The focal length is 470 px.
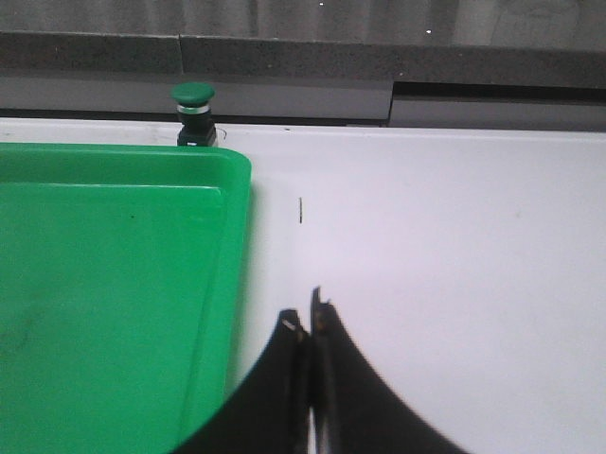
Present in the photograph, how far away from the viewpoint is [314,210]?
0.397 m

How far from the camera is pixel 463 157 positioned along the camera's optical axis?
0.479m

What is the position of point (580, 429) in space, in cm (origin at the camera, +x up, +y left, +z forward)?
(-11.2, -14.7, 24.5)

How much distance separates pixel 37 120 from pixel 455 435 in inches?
19.76

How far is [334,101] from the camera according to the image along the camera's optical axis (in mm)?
521

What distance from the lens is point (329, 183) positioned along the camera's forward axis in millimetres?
432

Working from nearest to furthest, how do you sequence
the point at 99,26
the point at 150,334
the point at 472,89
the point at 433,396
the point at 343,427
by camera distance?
the point at 343,427, the point at 433,396, the point at 150,334, the point at 99,26, the point at 472,89

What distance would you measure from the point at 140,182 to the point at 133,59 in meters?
0.147

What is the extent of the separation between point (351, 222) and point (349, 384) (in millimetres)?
309

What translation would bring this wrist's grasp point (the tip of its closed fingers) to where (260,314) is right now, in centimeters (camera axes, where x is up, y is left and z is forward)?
(-3.1, 2.8, 18.4)

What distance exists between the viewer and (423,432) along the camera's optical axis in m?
0.065

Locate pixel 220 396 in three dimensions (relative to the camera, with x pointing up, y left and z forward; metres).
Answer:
(-0.086, 0.038, 0.224)

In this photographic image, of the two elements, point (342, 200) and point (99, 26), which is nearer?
point (342, 200)

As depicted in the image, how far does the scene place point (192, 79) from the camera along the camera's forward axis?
0.497 m

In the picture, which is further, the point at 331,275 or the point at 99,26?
the point at 99,26

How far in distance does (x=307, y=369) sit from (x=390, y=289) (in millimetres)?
239

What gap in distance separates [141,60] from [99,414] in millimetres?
354

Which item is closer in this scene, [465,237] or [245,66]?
[465,237]

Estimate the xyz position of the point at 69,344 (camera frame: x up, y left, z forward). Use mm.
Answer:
(-75, 134, 274)

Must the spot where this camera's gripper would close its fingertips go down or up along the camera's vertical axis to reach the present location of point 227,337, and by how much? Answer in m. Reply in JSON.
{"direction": "down", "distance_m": 0.033}

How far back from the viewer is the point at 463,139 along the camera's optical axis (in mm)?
511

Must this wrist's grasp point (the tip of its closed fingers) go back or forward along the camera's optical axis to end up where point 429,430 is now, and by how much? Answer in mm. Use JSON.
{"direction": "back", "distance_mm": 51}

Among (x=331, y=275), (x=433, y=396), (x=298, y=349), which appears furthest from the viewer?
(x=331, y=275)

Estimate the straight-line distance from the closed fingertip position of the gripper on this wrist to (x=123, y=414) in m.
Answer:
0.171

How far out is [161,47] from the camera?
0.467m

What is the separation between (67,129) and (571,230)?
49.1 cm

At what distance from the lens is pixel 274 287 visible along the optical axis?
322mm
